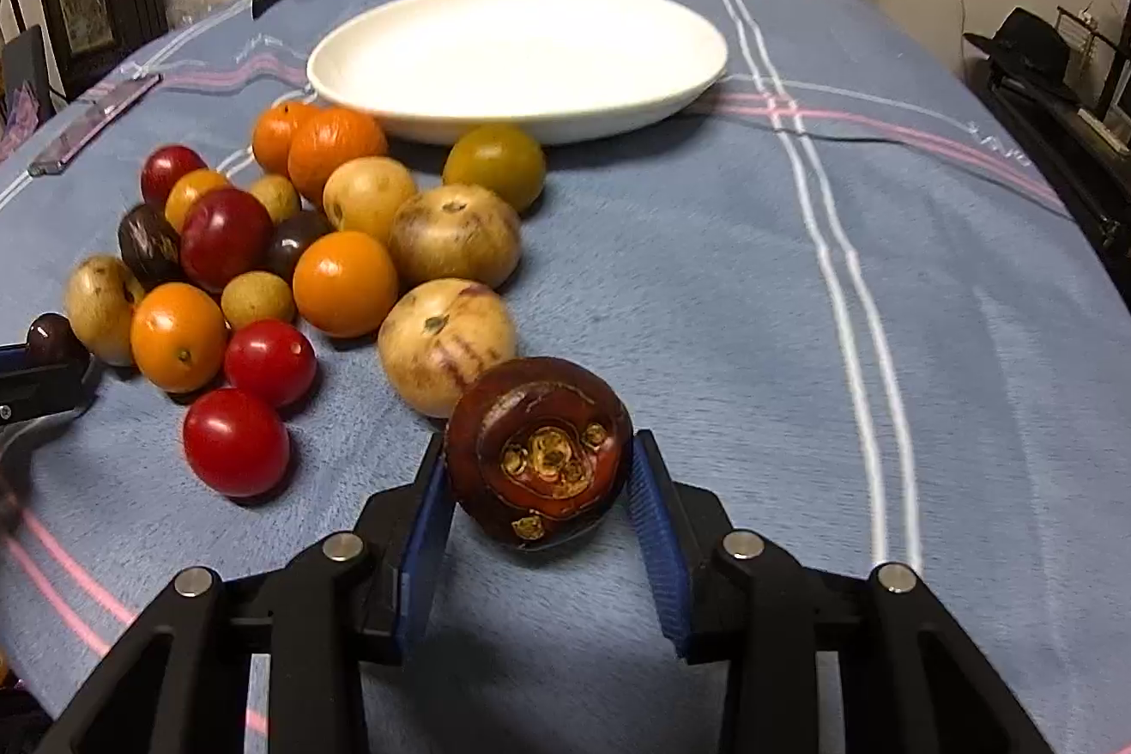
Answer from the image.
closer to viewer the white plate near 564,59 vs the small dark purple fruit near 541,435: the small dark purple fruit
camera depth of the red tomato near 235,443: 11.9cm
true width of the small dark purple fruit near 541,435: 4.0cm
